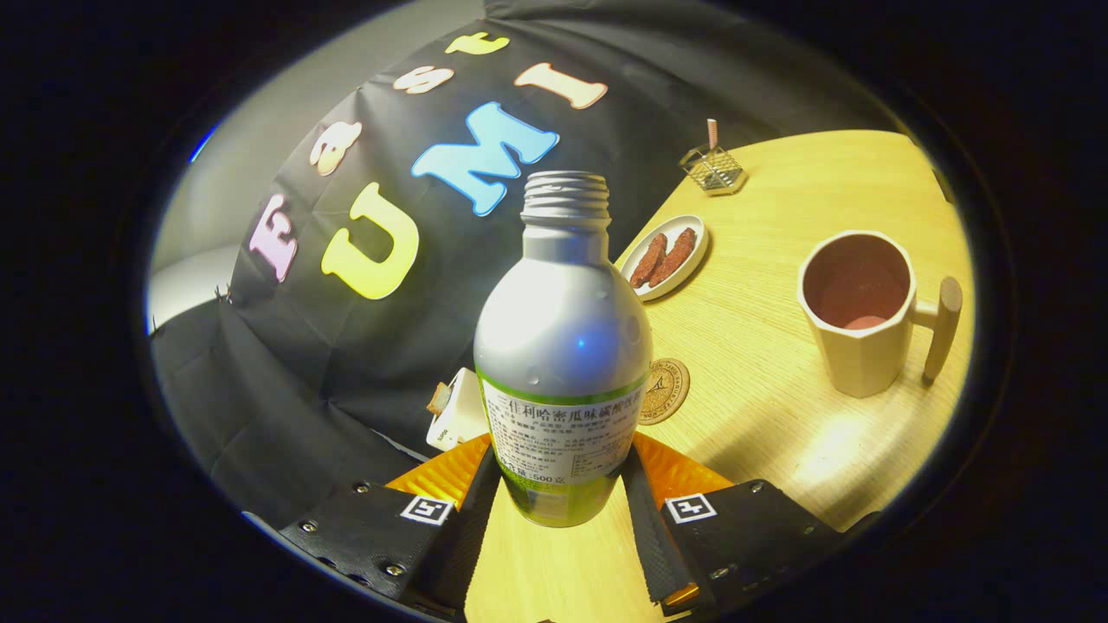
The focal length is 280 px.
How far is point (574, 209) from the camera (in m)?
0.078
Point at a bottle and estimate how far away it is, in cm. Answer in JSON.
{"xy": [563, 363], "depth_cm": 7.6}
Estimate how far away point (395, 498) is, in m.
0.063
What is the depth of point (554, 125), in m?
0.619
